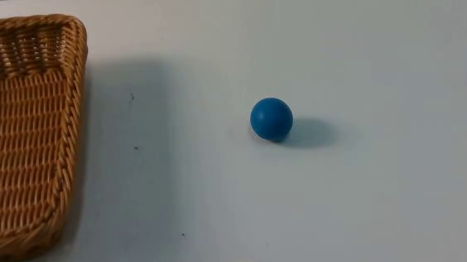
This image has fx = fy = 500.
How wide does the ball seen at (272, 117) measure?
1.7 inches
